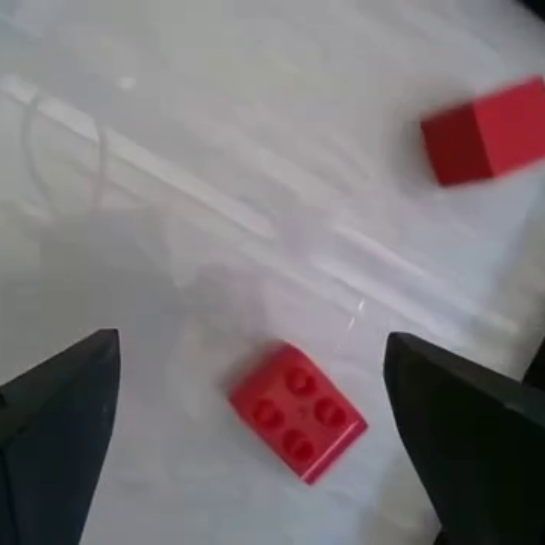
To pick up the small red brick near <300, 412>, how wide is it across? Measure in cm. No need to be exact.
around 3cm
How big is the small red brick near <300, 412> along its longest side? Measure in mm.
around 46mm
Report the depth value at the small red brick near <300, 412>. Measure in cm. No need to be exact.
around 18cm
